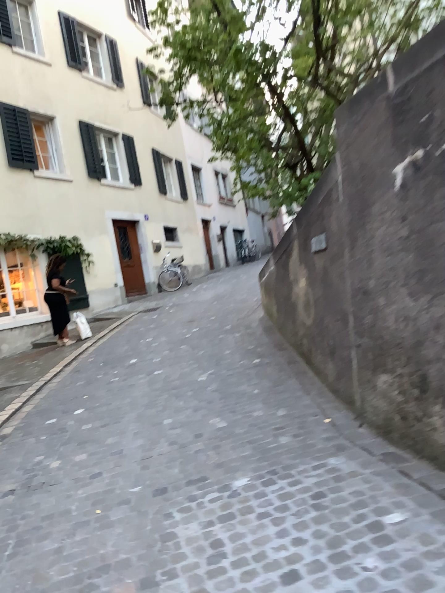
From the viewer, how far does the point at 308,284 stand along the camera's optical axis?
456 cm

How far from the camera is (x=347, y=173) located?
3227mm

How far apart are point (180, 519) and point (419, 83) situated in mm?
2526

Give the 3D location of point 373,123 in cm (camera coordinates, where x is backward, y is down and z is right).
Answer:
(-288, -98, 89)

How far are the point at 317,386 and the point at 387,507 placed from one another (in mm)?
1979

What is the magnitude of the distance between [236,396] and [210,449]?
106 cm

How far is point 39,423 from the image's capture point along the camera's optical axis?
193 inches

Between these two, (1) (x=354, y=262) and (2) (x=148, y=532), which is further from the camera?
(1) (x=354, y=262)

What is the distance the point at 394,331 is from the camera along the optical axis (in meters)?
2.86

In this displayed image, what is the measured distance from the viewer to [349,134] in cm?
315

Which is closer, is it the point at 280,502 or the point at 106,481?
the point at 280,502

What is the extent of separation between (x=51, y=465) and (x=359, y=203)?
2.93 m

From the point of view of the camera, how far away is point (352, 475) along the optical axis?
268 cm

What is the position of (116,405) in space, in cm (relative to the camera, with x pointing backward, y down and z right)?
(-489, 114, -105)

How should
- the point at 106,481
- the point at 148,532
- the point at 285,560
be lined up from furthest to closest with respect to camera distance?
the point at 106,481 → the point at 148,532 → the point at 285,560

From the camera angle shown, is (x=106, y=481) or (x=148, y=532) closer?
(x=148, y=532)

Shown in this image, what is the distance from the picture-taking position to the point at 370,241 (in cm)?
305

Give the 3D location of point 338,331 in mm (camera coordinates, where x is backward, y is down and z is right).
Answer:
(-3713, 310, 880)

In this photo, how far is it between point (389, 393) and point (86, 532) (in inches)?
74.1

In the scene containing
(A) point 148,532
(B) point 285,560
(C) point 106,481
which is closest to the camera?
(B) point 285,560

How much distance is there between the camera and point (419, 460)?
2.64m

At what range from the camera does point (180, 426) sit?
156 inches

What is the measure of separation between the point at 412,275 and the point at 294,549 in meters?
1.49
